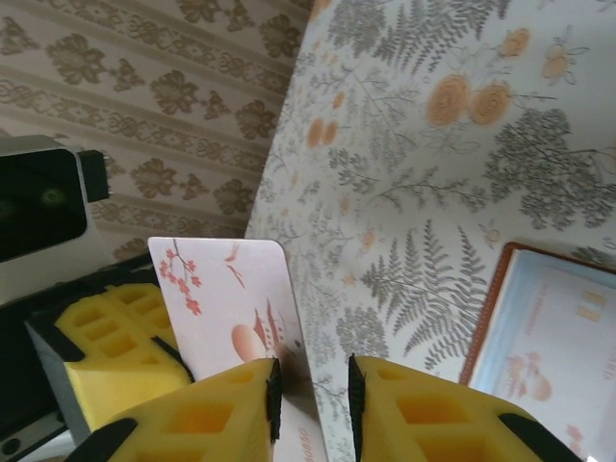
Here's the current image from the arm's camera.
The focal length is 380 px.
real distance the card located at <231, 289> to point <386, 269>: 23 centimetres.
distant one of point <579, 397>, the card located at <231, 289>: Point <579, 397>.
point <452, 244> depth value: 26 centimetres.
depth of point <457, 167>: 26 centimetres.
